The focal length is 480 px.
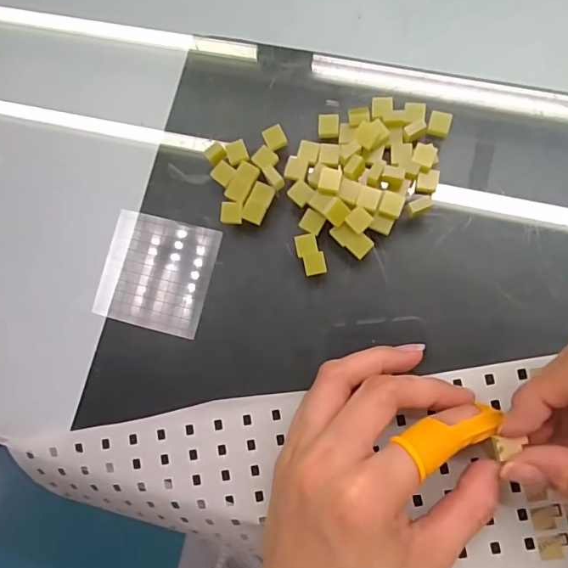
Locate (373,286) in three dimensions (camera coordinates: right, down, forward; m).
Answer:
(0.045, 0.001, 0.240)

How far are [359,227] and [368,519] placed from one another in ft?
0.423

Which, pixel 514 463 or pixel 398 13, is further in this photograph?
pixel 398 13

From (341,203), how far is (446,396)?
0.330ft

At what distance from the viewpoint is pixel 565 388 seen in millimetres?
179

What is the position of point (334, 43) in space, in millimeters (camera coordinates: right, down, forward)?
(135, -647, 1302)

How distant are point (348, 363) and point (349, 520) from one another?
64 mm

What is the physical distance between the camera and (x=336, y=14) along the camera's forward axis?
1.248 meters

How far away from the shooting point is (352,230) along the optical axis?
237 mm

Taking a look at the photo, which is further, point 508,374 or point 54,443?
point 54,443

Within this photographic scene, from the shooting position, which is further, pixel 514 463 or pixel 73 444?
pixel 73 444

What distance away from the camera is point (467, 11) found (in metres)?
1.035

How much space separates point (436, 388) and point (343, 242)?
8.1cm

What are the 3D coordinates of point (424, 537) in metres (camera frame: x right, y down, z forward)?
(0.055, 0.100, 0.191)

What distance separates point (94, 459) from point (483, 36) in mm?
1122

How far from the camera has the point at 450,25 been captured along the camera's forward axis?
1.076 metres

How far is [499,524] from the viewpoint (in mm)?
216

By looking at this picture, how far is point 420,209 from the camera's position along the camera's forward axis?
0.233 metres

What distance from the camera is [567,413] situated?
21.1 cm

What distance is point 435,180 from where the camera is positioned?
0.780ft

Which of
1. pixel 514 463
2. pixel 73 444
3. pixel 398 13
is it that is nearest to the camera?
pixel 514 463

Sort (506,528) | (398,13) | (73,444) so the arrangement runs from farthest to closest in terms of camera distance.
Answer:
(398,13) > (73,444) > (506,528)

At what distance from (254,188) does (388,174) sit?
0.221 feet
